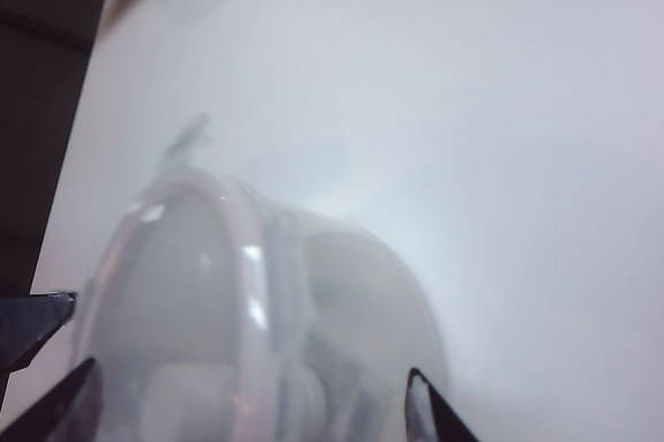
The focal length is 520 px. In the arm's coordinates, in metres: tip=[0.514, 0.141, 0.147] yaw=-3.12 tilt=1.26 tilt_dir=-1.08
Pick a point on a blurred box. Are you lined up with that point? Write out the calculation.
Blurred box: pixel (364, 305)
Where the gripper would land, going straight down: (570, 395)
Offset right in the image ≈ -0.079 m
Offset up in the image ≈ 0.036 m
Image right, in the arm's axes = (cos(yaw), sin(yaw)) = (cos(-3.12), sin(-3.12)) = (-1.000, -0.022)
Image up, in the arm's axes = (-sin(yaw), cos(yaw)) = (0.022, -1.000)
Move = offset right × image right + offset up × image up = -0.079 × (-1.000, -0.022) + 0.036 × (0.022, -1.000) = (0.080, -0.034) m
Goal = tip + move = (0.514, 0.141) + (0.080, -0.034) = (0.594, 0.107) m
Distance to move = √(0.080² + (-0.034)²) = 0.087 m
Lined up (within 0.02 m)? 0.087 ≥ 0.02, so no
